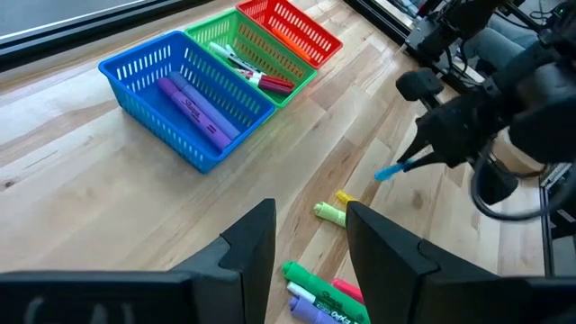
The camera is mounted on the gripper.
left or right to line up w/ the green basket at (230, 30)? Left.
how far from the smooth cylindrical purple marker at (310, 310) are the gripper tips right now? 21.6 centimeters.
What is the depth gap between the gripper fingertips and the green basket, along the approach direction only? 37.6 centimeters.
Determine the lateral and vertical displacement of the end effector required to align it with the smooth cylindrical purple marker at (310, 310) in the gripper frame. Right 1.0 centimeters; down 17.7 centimeters.
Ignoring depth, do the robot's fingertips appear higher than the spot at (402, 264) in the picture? Yes.
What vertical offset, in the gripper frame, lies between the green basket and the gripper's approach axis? Up 9.6 centimeters.
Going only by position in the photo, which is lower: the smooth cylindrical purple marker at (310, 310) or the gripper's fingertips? The smooth cylindrical purple marker at (310, 310).
